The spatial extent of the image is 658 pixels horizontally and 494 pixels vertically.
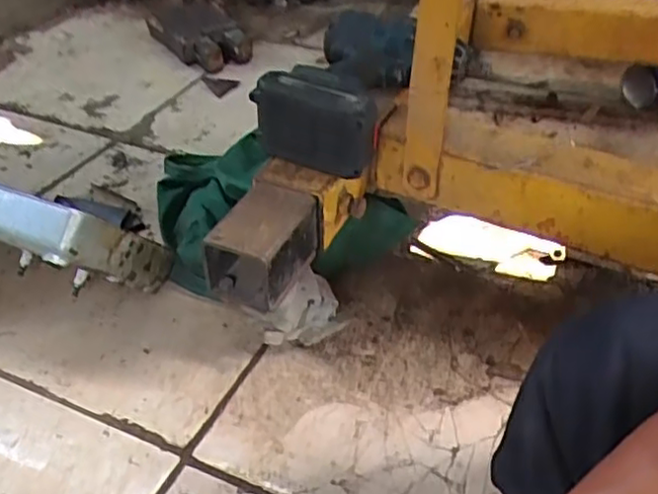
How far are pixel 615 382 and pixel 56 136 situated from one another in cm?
82.9

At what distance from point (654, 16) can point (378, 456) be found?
61.3 cm

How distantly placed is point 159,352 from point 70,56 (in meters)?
0.695

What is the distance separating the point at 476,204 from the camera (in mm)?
662

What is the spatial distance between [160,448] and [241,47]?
0.684 meters

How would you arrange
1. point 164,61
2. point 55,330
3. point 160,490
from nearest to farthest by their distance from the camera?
point 160,490
point 55,330
point 164,61

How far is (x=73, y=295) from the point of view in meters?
0.719

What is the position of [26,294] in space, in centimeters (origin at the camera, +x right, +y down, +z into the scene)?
(-32.7, 5.2, 74.0)

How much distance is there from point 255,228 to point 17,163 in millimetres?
519

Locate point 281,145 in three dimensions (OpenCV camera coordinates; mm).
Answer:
(-42, -90, 606)

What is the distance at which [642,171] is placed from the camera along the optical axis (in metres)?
0.612

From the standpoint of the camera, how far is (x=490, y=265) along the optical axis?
762 millimetres

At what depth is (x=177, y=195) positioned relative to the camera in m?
0.846

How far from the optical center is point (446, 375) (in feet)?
2.144

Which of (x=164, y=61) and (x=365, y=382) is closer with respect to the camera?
(x=365, y=382)

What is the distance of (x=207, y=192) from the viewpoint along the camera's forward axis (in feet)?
2.622

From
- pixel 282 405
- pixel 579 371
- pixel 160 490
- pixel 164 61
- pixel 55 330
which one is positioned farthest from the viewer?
pixel 164 61

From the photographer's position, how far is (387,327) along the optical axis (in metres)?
0.699

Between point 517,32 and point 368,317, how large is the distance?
1.372ft

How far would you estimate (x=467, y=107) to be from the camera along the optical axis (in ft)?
3.282

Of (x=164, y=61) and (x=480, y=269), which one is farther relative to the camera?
(x=164, y=61)

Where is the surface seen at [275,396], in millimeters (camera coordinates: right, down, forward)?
(-50, 139, 636)

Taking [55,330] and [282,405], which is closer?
[282,405]
